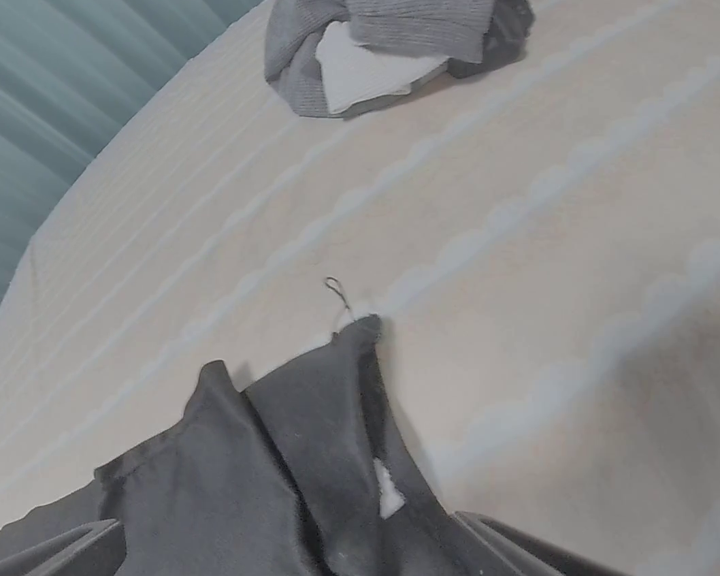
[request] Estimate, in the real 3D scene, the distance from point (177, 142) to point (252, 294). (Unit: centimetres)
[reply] Around 40.8 centimetres, point to point.
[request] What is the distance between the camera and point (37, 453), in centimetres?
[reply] About 25.9 centimetres.
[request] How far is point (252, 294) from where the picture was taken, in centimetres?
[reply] Roughly 22.4 centimetres from the viewpoint.
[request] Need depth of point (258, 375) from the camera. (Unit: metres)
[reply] Roughly 0.187 metres from the viewpoint.
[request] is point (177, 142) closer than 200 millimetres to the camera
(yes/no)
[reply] No.
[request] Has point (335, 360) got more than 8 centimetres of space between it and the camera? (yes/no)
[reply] Yes.
